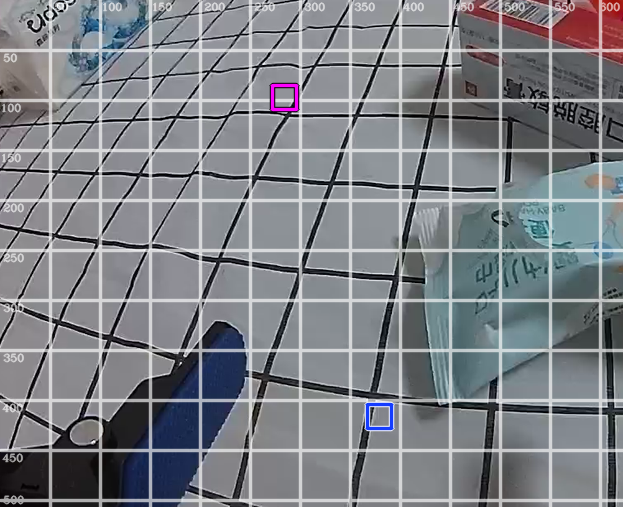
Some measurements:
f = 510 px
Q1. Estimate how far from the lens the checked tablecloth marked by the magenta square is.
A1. around 28.1cm

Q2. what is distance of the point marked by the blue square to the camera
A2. around 16.1cm

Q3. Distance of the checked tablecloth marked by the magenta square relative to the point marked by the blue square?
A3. around 19.0cm

